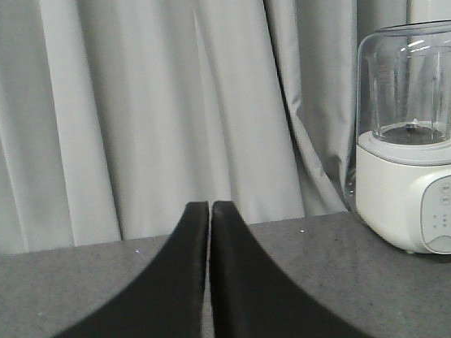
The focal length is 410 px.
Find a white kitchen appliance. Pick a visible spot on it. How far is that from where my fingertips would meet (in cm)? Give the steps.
Where the fingertips would meet: pixel (211, 231), depth: about 12.0 cm
White kitchen appliance: pixel (423, 184), depth: about 60.1 cm
Forward = object depth - fingertip depth = 60.1 - 12.0 = 48.1 cm
Right of the fingertips: about 31.2 cm
Down from the fingertips: about 4.9 cm
Distance = sqrt(forward^2 + right^2 + down^2) = sqrt(48.1^2 + 31.2^2 + 4.9^2) = 57.5 cm
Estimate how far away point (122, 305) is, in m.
0.068
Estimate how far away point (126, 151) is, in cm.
80.7
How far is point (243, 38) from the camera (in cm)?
75.1
